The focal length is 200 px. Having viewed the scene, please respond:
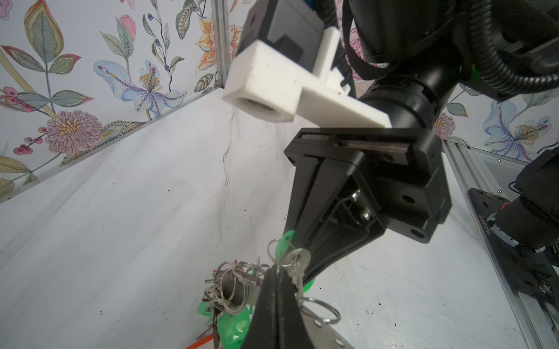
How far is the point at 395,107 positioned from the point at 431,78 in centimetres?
3.5

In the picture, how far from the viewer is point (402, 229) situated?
127 millimetres

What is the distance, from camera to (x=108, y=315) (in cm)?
20.9

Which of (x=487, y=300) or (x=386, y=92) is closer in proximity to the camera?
(x=386, y=92)

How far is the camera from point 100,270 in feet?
0.78

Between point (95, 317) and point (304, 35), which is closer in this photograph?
point (304, 35)

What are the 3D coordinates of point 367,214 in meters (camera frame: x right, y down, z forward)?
(0.059, 0.027, 0.127)

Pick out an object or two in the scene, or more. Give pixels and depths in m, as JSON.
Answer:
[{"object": "green tag", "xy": [285, 238], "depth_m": 0.123}]

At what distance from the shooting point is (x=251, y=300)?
114 mm

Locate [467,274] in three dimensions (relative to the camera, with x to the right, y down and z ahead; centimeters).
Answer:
(27.6, 14.2, 28.2)

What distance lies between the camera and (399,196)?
116 millimetres

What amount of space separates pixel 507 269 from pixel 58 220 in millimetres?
661

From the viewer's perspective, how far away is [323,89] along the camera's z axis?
9.1 centimetres

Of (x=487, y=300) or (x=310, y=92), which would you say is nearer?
(x=310, y=92)

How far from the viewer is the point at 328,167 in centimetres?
11.9

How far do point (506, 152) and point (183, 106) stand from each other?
0.93m

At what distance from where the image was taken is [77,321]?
0.667 feet

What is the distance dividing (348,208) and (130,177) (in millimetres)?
379
